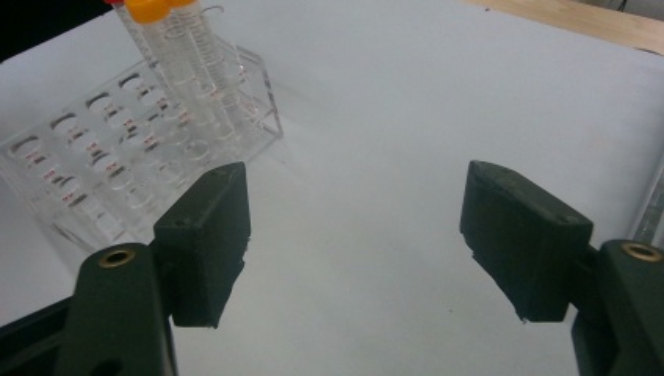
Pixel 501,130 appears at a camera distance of 265 mm.
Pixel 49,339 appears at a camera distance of 60 mm.
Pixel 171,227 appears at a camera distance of 69 mm.
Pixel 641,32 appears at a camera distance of 353 mm.
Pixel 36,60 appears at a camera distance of 384 mm.
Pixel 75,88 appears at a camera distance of 347 mm.
